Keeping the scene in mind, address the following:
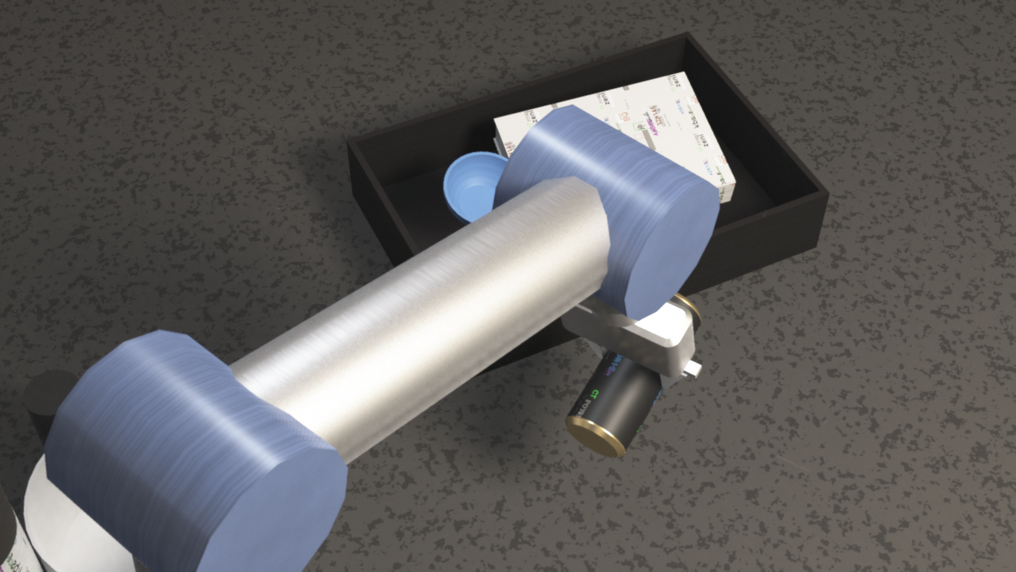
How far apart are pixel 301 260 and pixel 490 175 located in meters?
0.199

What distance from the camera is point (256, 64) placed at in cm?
155.4

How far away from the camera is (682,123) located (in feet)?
4.546

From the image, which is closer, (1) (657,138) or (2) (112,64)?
(1) (657,138)

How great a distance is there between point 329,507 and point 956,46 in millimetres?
1115

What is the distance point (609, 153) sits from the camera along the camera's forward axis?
2.884ft

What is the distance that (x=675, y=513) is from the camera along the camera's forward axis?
118.5 cm

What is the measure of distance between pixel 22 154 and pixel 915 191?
0.910m

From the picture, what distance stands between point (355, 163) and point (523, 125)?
0.167 metres

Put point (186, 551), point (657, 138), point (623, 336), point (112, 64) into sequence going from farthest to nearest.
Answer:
point (112, 64), point (657, 138), point (623, 336), point (186, 551)

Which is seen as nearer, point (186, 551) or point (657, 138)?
point (186, 551)

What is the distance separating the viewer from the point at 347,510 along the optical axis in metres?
1.186

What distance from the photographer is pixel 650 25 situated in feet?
5.251

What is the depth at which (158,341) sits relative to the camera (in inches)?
27.48

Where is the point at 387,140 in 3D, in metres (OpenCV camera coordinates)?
(-0.117, -0.142, 1.384)

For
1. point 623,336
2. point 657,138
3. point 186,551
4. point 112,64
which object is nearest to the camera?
point 186,551

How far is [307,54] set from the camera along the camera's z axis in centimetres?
156.5

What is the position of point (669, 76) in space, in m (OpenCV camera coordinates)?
(0.160, -0.208, 1.412)

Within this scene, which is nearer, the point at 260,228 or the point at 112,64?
the point at 260,228

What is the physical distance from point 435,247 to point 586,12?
0.865 m

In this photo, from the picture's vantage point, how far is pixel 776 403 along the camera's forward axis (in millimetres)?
1260

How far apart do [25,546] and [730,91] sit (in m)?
0.795

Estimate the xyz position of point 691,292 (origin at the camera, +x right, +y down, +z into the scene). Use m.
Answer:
(0.172, 0.006, 1.338)
